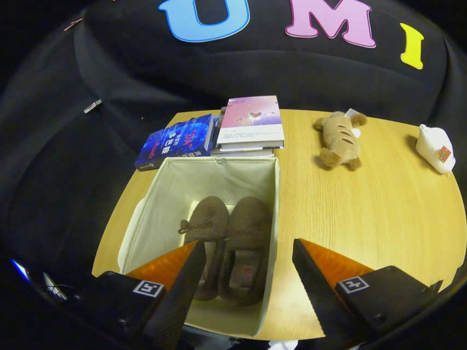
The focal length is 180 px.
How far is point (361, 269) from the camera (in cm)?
8.2
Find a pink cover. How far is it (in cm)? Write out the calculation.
Position in the image: (250, 122)
Edges: (219, 125), (281, 121)
Span in pixels = sqrt((281 - 219)**2 + (125 - 121)**2) = 62 px
Real span ~ 16.1 cm
Distance = focal length * real span / span in pixels = 180 * 16.1 / 62 = 46.7 cm
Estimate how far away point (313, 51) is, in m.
0.47
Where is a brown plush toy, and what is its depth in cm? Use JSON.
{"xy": [340, 139], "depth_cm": 41.7}
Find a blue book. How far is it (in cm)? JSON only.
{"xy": [176, 139], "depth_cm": 52.3}
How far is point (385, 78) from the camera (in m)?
0.48
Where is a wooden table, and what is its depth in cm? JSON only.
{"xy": [377, 211], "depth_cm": 33.5}
